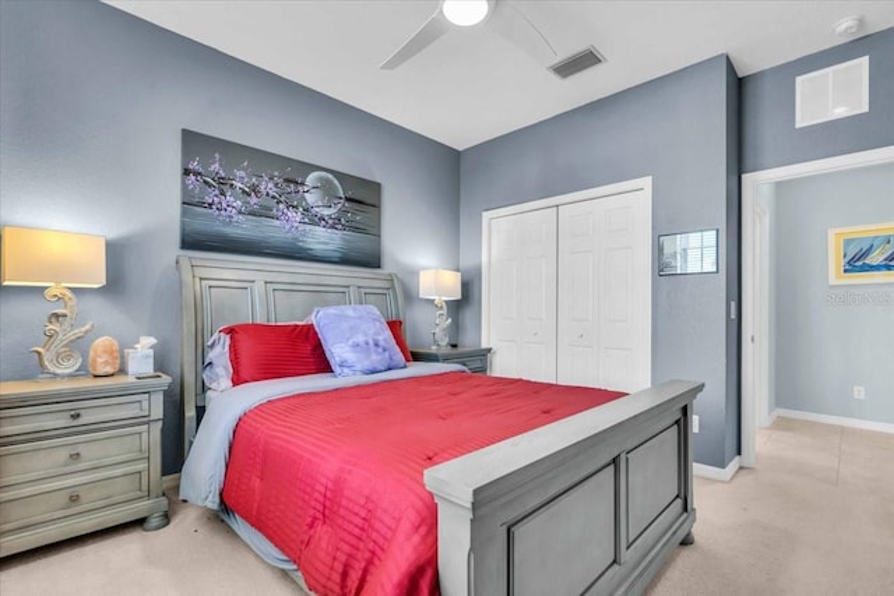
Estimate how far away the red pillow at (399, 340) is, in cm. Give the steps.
Edge pixels: (393, 318), (410, 362)
Real size ≈ 35.0 cm
Size in the image = √((410 - 393)² + (362 - 318)²) = 47 px
Focal length ≈ 440 px
Distance = focal length · real size / size in the image = 440 · 35.0 / 47 = 327.7 cm
